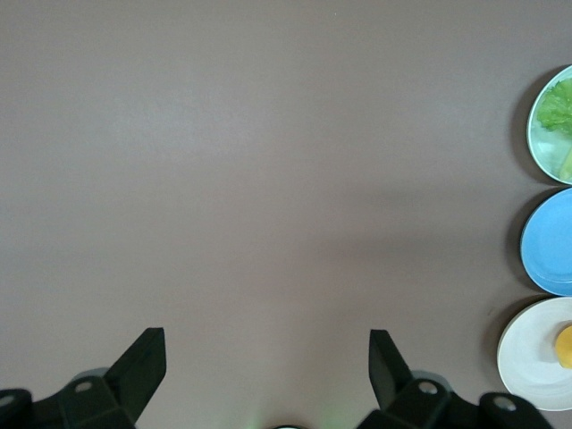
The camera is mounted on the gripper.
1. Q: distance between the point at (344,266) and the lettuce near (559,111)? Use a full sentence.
Taking depth into account, the point at (344,266) and the lettuce near (559,111) are 43.2 cm apart.
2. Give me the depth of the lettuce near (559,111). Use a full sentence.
As far as I can tell, the lettuce near (559,111) is 55.7 cm from the camera.
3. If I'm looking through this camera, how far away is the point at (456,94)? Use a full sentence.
The depth of the point at (456,94) is 57.0 cm.
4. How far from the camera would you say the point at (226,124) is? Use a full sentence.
The point at (226,124) appears at a camera distance of 58.4 cm.
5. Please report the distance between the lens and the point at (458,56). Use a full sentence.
The z-distance from the camera to the point at (458,56) is 55.9 cm.
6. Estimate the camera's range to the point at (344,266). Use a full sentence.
The point at (344,266) lies at roughly 62.9 cm from the camera.
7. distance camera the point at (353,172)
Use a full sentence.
Looking through the camera, the point at (353,172) is about 59.6 cm away.
